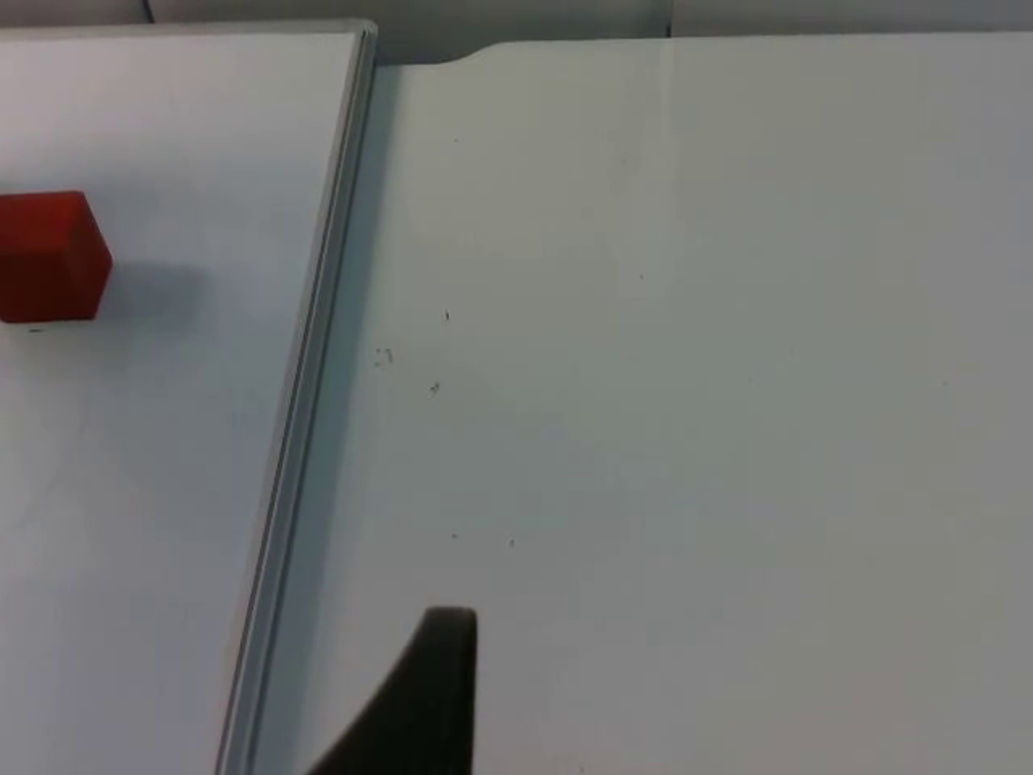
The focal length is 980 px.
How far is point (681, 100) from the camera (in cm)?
66.6
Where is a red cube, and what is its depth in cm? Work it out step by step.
Position in the image: (52, 259)
Opposite edges: (55, 192), (55, 320)
Size in pixels = 320 − 192 = 128 px
Actual size ≈ 6.8 cm
Distance = focal length × actual size ÷ size in pixels = 980 × 6.8 ÷ 128 = 52.1 cm
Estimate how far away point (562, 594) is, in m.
0.430
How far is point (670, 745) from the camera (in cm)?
38.6
